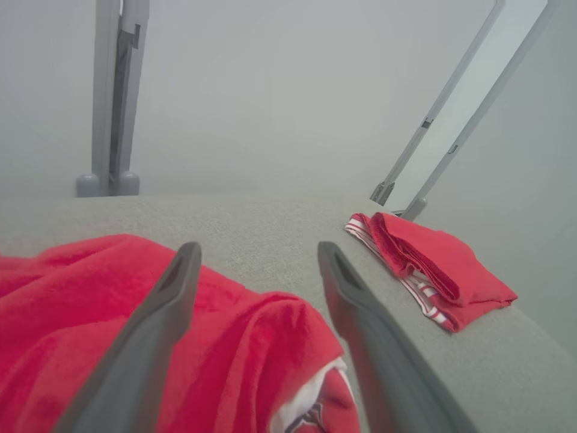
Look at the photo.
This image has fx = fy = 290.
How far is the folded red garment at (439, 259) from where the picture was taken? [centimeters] About 37.2 centimeters.
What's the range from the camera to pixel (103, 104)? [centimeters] About 47.5 centimeters.
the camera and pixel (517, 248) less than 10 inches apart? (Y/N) N.
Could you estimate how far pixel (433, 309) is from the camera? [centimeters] About 32.3 centimeters.
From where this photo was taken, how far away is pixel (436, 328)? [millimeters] About 313 millimeters.
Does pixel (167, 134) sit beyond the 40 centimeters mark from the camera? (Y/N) Y.
